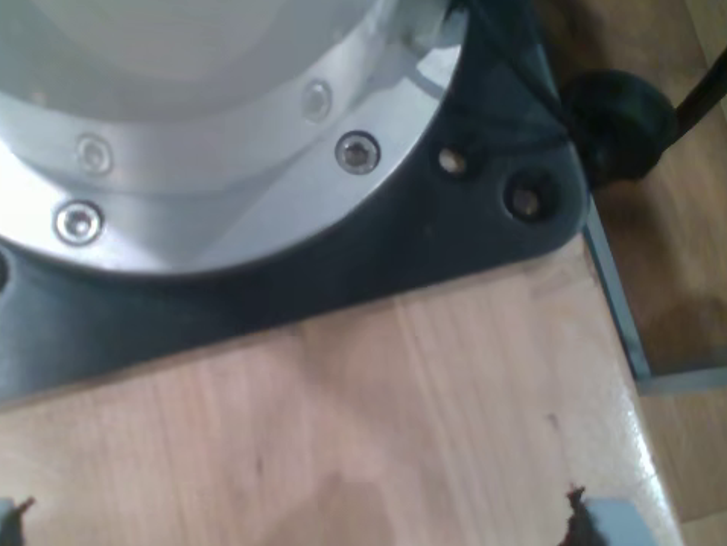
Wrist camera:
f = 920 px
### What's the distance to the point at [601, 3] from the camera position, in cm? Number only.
100.6

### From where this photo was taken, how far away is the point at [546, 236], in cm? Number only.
19.1

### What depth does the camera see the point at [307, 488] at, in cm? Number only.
18.4

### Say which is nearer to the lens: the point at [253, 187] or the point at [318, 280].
point at [253, 187]

